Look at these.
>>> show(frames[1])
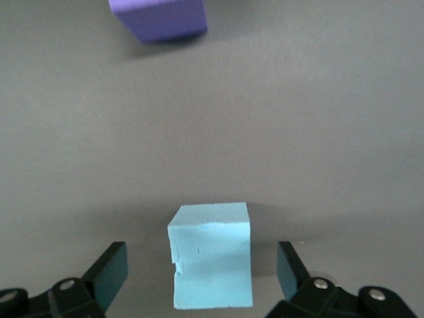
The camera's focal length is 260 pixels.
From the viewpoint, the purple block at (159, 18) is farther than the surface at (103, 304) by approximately 6.8 cm.
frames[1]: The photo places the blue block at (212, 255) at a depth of 17.4 cm.
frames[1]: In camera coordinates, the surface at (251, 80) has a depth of 22.8 cm.
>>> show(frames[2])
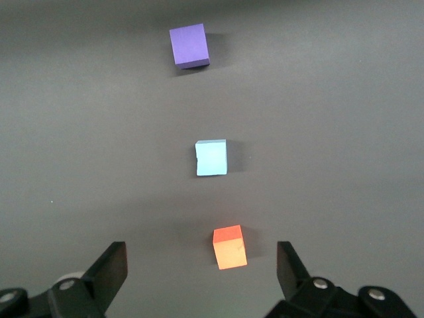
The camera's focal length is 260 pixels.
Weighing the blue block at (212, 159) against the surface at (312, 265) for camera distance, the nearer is the blue block at (212, 159).
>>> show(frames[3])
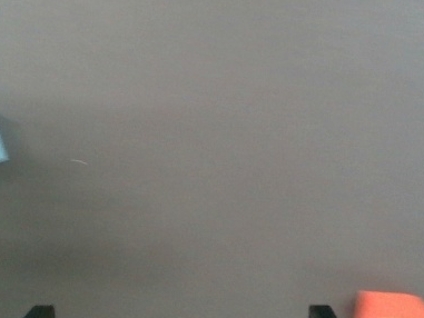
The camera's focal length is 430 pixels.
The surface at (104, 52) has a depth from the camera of 48.6 cm.
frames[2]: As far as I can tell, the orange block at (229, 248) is 53.5 cm from the camera.
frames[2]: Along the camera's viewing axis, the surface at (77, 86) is 53.5 cm out.
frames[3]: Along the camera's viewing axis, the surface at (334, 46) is 47.8 cm out.
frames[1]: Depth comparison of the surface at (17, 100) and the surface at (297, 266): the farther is the surface at (17, 100).
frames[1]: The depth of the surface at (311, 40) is 22.3 cm.
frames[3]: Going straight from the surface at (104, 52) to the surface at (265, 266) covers 31.6 cm.
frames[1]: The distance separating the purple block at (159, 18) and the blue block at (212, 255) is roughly 17.5 cm.
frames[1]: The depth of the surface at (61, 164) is 24.2 cm.
